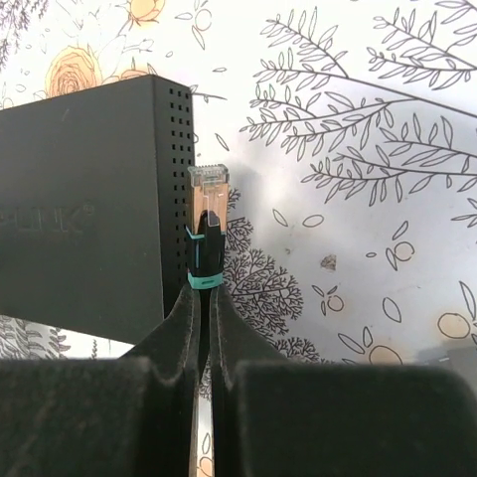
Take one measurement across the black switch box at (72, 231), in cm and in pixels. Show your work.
Physical span: about 9.7 cm
Edges: (57, 98), (84, 332)
Span in the image = sqrt((84 - 57)^2 + (332 - 98)^2) = 236 px
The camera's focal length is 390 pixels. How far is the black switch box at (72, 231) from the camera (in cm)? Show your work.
Depth = focal length * physical span / span in the image = 390 * 9.7 / 236 = 16.0 cm
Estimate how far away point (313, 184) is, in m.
0.134
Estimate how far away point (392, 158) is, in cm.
12.0
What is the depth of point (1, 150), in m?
0.178
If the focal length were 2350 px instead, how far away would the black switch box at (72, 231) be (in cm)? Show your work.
Depth = focal length * physical span / span in the image = 2350 * 9.7 / 236 = 96.6 cm
